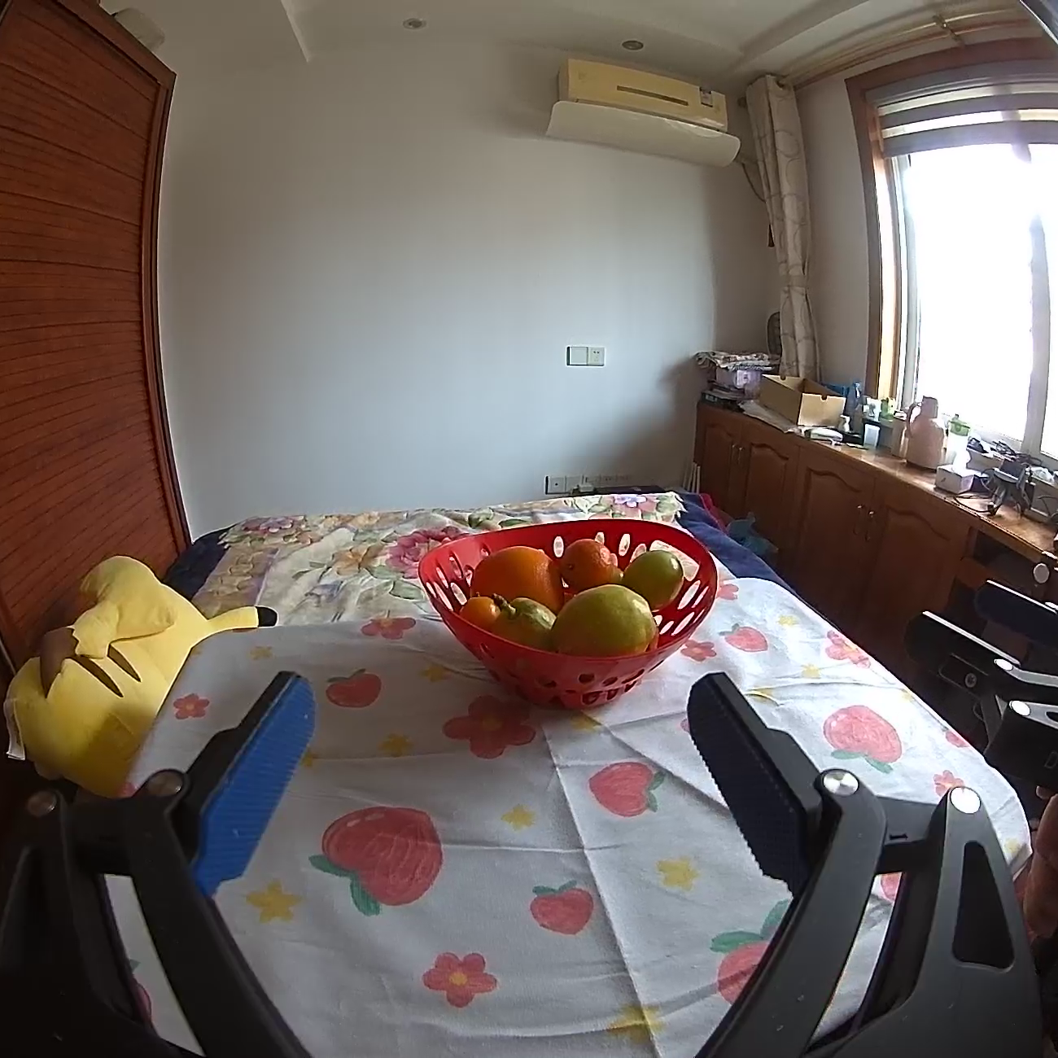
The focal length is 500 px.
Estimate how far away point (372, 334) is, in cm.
193.6
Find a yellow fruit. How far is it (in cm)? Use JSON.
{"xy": [600, 622], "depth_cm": 30.8}
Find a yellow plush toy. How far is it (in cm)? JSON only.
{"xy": [107, 710], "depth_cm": 42.2}
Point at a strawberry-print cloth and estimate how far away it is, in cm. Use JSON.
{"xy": [474, 872], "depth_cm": 24.5}
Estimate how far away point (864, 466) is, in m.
1.253
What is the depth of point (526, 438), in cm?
222.3
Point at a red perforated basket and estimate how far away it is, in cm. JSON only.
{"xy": [546, 677], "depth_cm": 32.4}
